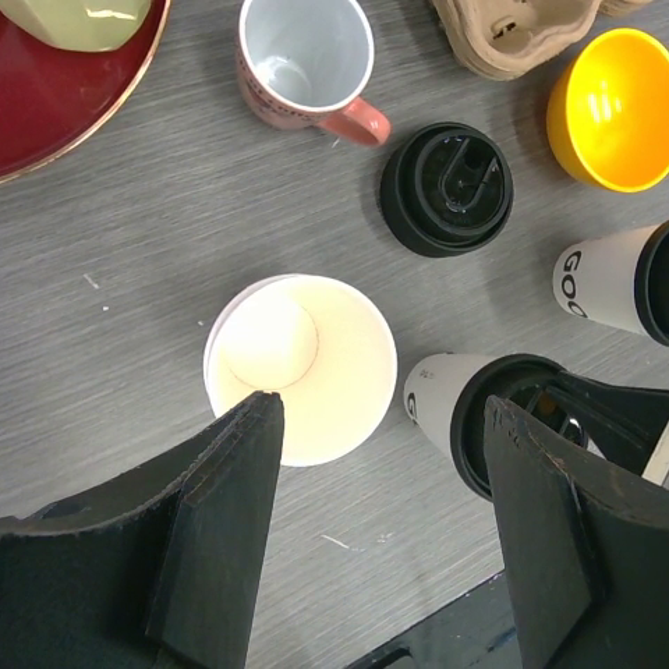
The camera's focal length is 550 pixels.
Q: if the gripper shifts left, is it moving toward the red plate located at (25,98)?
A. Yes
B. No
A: A
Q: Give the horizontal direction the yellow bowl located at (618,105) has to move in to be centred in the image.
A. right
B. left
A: B
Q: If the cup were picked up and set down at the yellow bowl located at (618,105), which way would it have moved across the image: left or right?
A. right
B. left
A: A
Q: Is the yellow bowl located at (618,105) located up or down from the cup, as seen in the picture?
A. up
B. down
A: A
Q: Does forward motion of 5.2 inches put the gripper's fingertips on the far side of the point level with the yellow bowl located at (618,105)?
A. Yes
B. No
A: B
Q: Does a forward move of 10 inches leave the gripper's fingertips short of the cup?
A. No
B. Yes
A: A
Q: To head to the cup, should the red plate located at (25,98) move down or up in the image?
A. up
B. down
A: B
